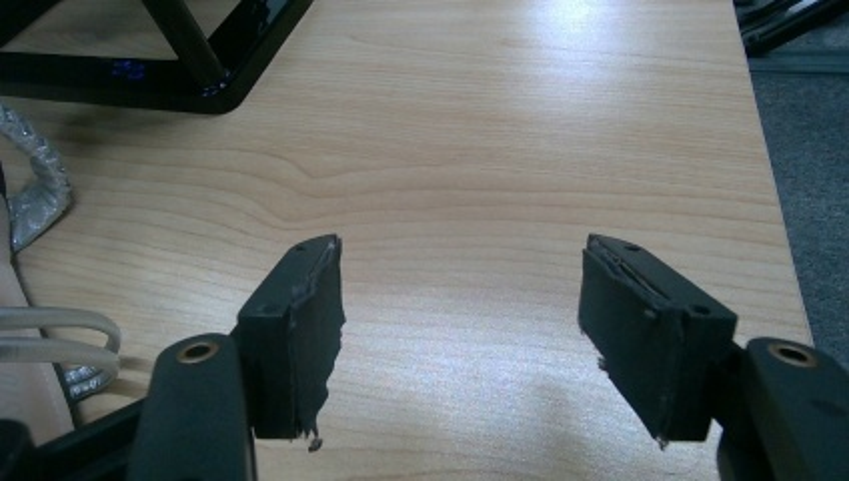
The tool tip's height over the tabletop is 5.1cm.
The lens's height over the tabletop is 15.0cm.
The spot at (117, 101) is 0.0cm above the tabletop.
